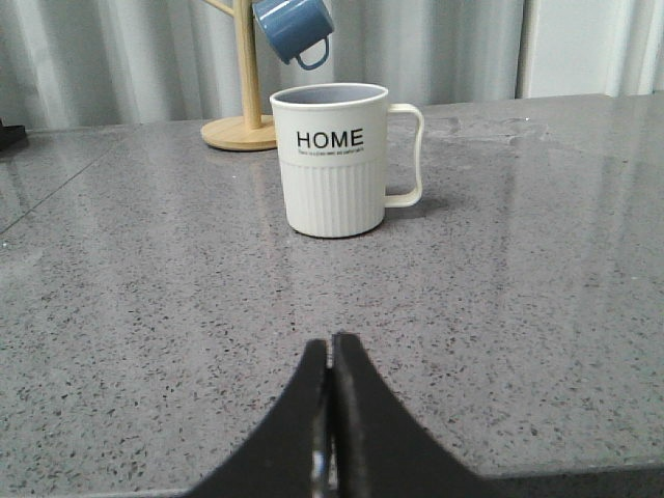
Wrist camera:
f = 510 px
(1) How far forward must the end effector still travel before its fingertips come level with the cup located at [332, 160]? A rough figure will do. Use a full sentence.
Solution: The along-axis distance from the fingertips to the cup located at [332, 160] works out to 23 centimetres.
